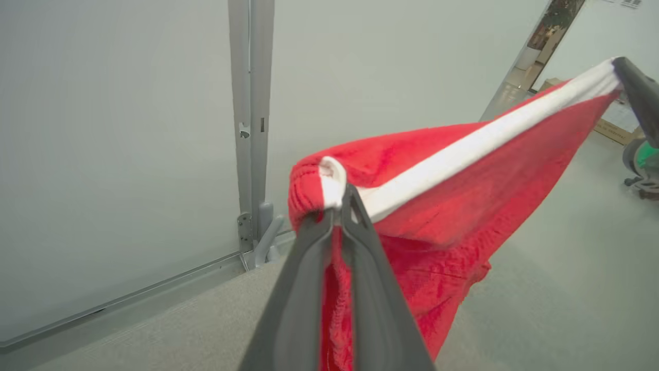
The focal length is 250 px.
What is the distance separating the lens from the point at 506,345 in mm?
392

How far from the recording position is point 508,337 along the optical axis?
0.41 m

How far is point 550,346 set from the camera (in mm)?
403

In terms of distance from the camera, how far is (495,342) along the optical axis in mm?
389

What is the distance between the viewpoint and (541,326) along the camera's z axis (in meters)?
0.43

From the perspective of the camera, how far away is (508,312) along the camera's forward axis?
0.45 m

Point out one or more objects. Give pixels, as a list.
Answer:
- red garment (443, 217)

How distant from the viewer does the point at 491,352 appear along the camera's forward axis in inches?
14.71

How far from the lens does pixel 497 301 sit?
0.46m
